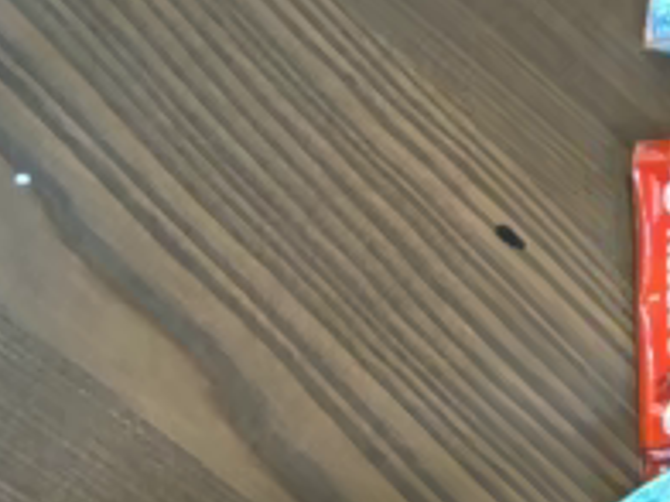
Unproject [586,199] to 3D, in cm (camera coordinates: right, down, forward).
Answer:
(9.4, -1.9, 40.6)

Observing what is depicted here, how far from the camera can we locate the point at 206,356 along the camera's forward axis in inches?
15.26

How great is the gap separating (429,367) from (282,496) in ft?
0.224

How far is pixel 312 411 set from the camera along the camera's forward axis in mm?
395

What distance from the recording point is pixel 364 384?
0.398m

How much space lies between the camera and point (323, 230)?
1.282 feet

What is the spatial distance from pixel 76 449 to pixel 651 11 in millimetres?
256

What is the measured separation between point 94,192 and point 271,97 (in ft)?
0.218

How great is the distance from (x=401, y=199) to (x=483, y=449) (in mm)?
97

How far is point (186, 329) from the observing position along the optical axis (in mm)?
386

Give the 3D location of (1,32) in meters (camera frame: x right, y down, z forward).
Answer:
(-0.105, -0.070, 0.369)

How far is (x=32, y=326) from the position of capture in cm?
37.8

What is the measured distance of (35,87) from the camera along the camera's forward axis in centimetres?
37.2

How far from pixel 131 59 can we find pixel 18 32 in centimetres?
3.6

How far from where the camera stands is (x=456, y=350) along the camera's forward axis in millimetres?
402

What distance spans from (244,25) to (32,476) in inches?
6.50

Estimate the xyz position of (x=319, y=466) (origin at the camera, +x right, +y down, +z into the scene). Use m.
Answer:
(-0.004, 0.076, 0.397)

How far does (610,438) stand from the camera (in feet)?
1.361
